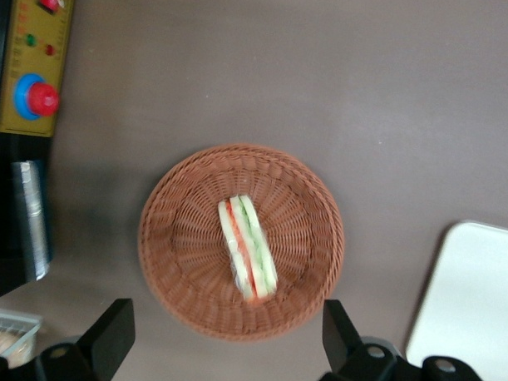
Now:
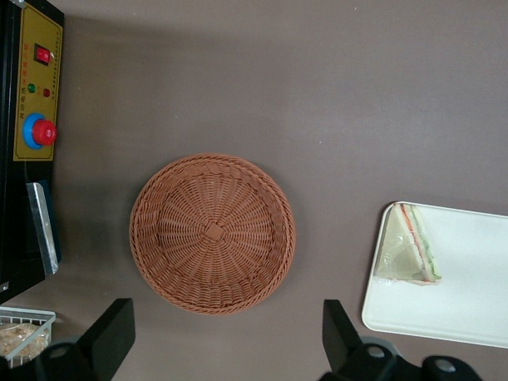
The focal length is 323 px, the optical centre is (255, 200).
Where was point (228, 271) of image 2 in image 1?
hidden
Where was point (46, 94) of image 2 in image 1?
[49, 52]
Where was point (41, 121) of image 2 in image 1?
[39, 84]
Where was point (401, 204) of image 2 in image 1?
[467, 224]
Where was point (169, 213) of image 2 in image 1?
[188, 213]
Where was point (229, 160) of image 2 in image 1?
[272, 155]
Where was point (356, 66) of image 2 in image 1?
[434, 52]
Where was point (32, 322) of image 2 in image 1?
[9, 331]
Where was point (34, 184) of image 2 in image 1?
[22, 164]
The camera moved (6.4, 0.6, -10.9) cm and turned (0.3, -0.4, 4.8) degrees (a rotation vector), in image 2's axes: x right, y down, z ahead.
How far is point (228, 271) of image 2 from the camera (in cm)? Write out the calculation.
Match in image 1: hidden, so can't triangulate
Depth by eye ≈ 62.0 cm
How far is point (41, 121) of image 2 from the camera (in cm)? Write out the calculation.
Match in image 1: (39, 84)
Lens distortion: small
Corrected for the turn = (39, 84) rotated by (-0.3, 0.4, -4.8) degrees = (34, 105)
Parallax in y = 105 - 121 = -16 px
Pixels from centre = 105 - 200 = -95 px
Depth = (focal length × move down - pixels from centre × move ahead) / parallax = (323 × 0.6 - (-95) × (-10.9)) / (-16) = (193.8 - 1035.5) / (-16) = -841.7 / (-16) = 52.6 cm
